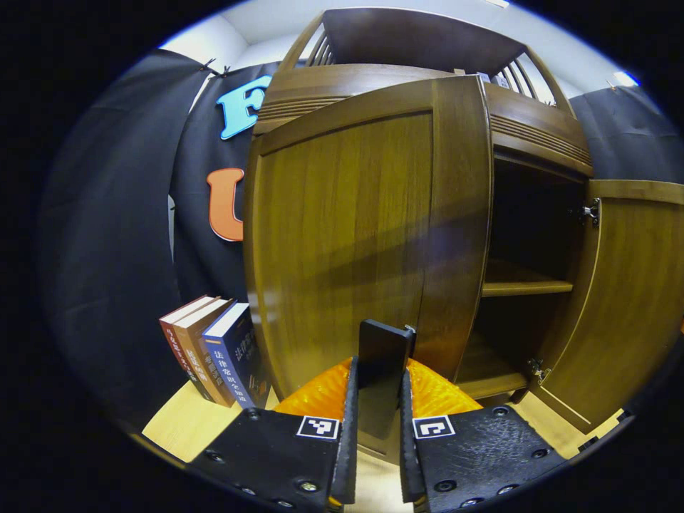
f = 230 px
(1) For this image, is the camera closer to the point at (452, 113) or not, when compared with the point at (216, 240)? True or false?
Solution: true
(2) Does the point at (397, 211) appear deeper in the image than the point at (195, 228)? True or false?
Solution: false
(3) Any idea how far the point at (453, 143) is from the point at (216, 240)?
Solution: The 3D distance between the point at (453, 143) and the point at (216, 240) comes to 82.4 cm.
